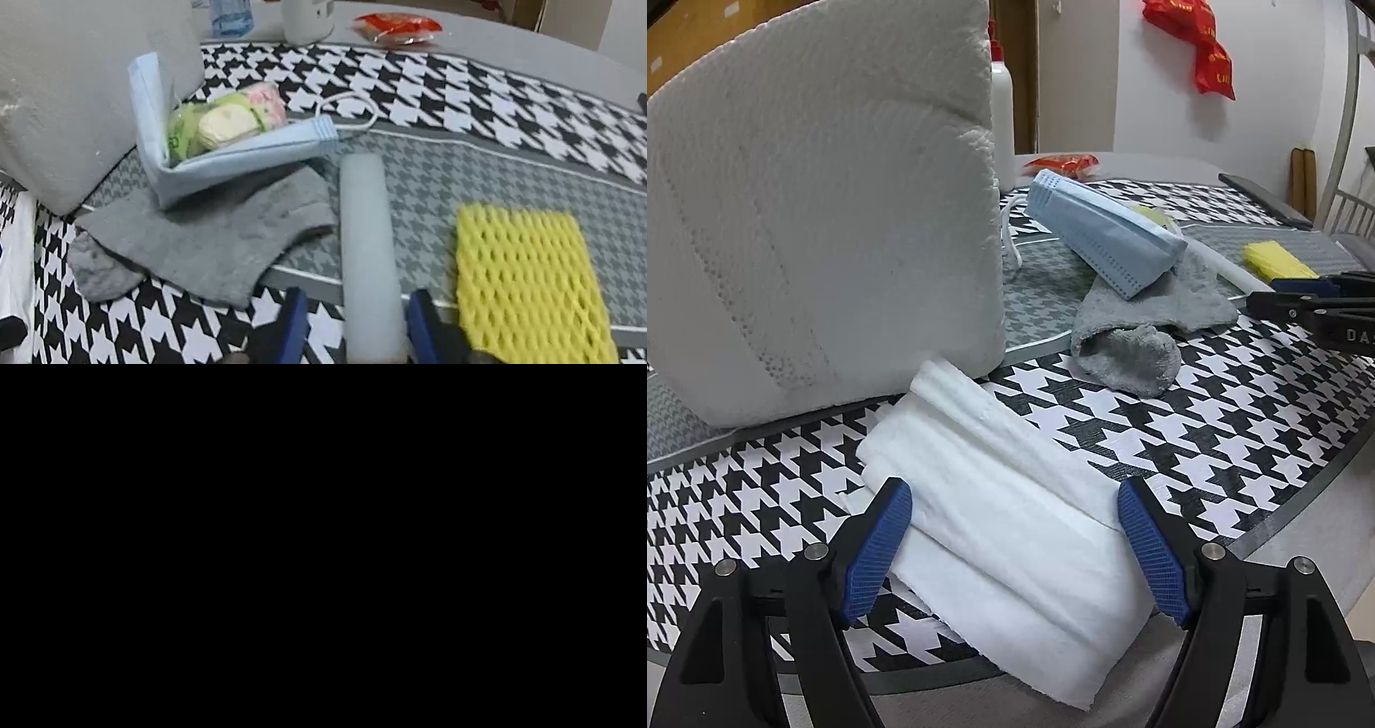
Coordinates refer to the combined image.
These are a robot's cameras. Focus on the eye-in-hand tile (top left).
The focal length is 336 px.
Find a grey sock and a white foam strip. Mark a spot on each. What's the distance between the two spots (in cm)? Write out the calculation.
Grey sock: pixel (204, 243), depth ≈ 14.0 cm
White foam strip: pixel (370, 260), depth ≈ 13.6 cm
Difference in the image plane ≈ 7.5 cm
Depth difference = 14.0 - 13.6 = 0.4 cm
Total distance = √(difference in the image plane² + depth difference²) = √(7.5² + 0.4²) = 7.5 cm
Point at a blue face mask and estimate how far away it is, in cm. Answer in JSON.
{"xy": [226, 162], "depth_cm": 13.2}
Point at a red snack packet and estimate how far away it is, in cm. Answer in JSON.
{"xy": [398, 28], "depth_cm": 27.0}
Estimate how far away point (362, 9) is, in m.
0.37
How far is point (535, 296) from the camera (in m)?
0.12
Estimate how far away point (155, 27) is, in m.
0.18
